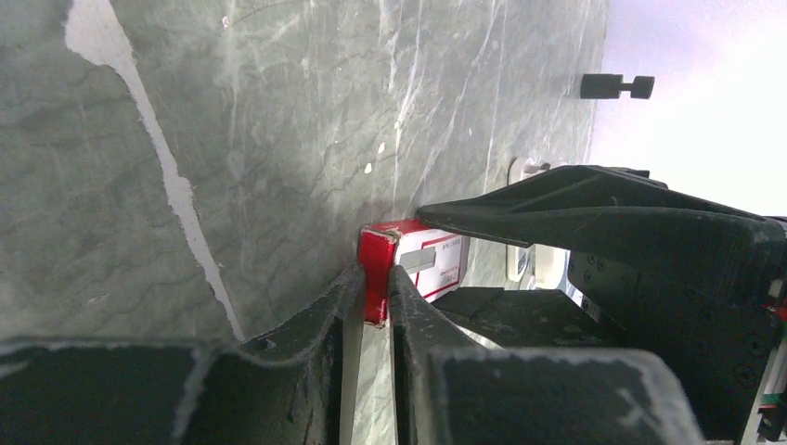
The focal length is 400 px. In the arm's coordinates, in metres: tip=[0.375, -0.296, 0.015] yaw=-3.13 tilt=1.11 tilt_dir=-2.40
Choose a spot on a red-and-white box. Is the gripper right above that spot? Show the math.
Red-and-white box: pixel (417, 246)
Where the gripper would land: (353, 266)
Offset right in the image ≈ 0.019 m
Offset up in the image ≈ 0.006 m
Image right, in the arm's axes = (cos(yaw), sin(yaw)) = (cos(-3.13), sin(-3.13)) = (-1.000, -0.012)
Image up, in the arm's axes = (-sin(yaw), cos(yaw)) = (0.012, -1.000)
Move = offset right · image right + offset up · image up = 0.019 · (-1.000, -0.012) + 0.006 · (0.012, -1.000) = (-0.019, -0.006) m
Goal = tip + move = (0.375, -0.296) + (-0.019, -0.006) = (0.356, -0.302) m
Distance to move = √((-0.019)² + (-0.006)²) = 0.01992 m
Lined up (within 0.02 m)? 0.01992 < 0.02, so yes
